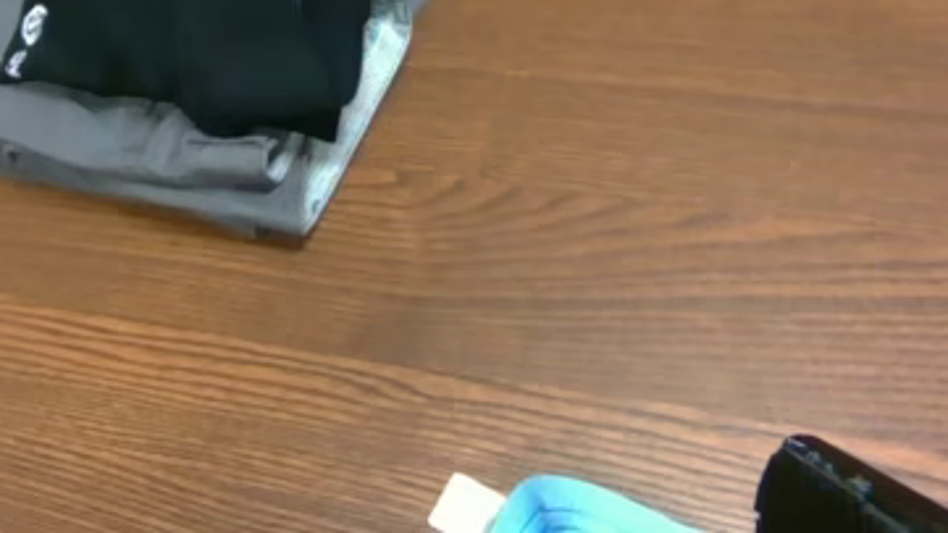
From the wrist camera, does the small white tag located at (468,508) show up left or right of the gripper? My answer: right.
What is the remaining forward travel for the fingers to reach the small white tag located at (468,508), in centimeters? Close to 20.1 centimeters.
